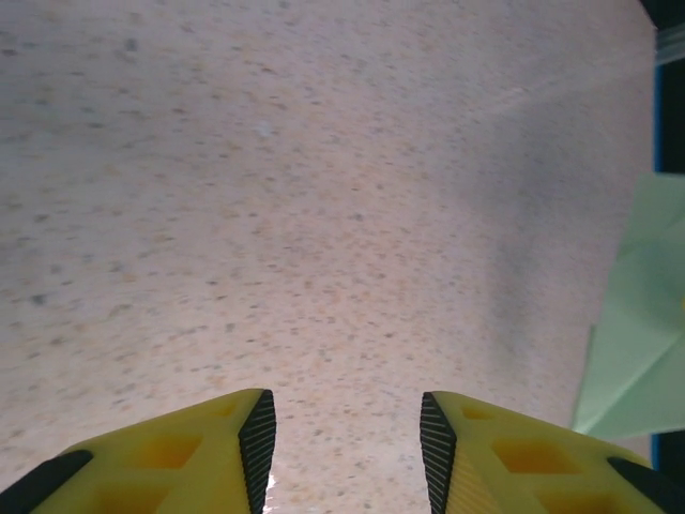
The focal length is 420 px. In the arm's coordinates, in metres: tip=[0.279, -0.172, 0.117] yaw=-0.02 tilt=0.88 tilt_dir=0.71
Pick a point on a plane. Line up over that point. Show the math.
Plane: at (639, 321)
Spot straight below the gripper: (177, 350)
Offset right in the image ≈ 0.224 m
Offset up in the image ≈ 0.006 m
Image right, in the arm's axes = (cos(yaw), sin(yaw)) = (cos(-0.02), sin(-0.02)) = (1.000, -0.020)
Image up, in the arm's axes = (-sin(yaw), cos(yaw)) = (0.020, 1.000)
Move = offset right × image right + offset up × image up = 0.224 × (1.000, -0.020) + 0.006 × (0.020, 1.000) = (0.224, 0.002) m
Target = tip + move = (0.279, -0.172) + (0.224, 0.002) = (0.503, -0.170) m
Length of the move = √(0.224² + 0.002²) = 0.224 m
Lined up before the move (within 0.02 m)? 0.224 ≥ 0.02, so no
